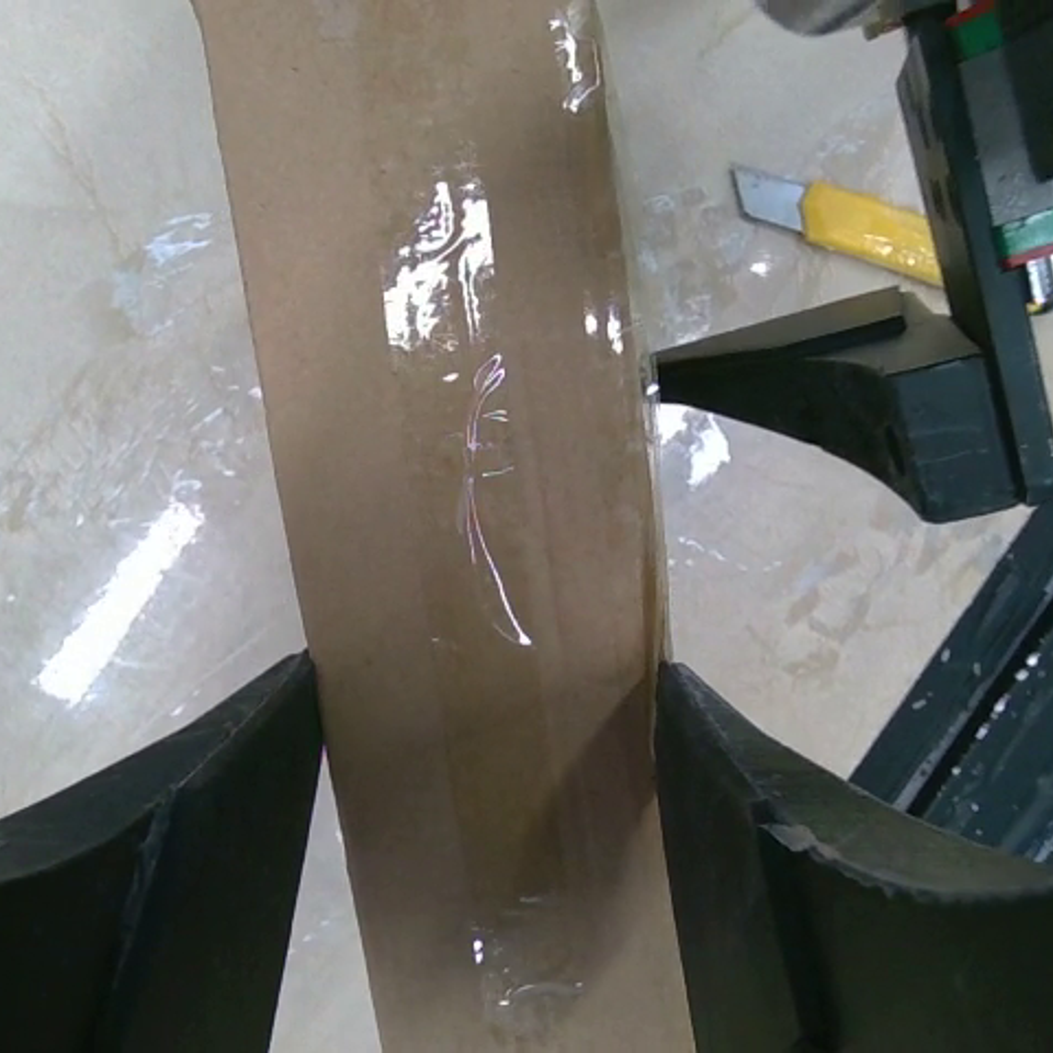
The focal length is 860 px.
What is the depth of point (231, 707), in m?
0.115
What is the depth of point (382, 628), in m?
0.138
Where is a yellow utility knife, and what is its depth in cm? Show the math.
Location: (843, 220)
Opposite edges: (829, 249), (849, 191)
Apparent size = sqrt((849 - 829)**2 + (249 - 191)**2) = 61 px
Real size ~ 2.4 cm
Depth = focal length * real size / apparent size = 860 * 2.4 / 61 = 33.8 cm
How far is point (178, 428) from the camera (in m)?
0.303
